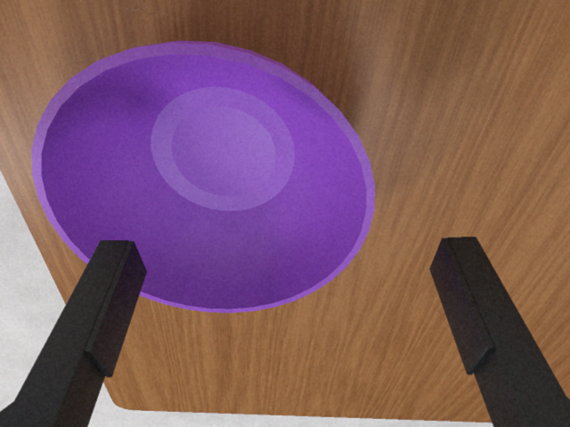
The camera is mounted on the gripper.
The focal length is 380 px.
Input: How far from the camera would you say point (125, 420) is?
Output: 380 mm.
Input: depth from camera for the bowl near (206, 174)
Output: 181 mm.
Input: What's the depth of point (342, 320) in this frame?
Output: 266 mm.
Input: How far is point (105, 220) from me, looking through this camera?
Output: 165 mm.
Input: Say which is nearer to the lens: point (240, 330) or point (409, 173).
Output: Point (409, 173).
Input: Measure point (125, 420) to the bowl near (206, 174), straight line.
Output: 326 mm.
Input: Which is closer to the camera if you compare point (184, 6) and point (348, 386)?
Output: Point (184, 6).
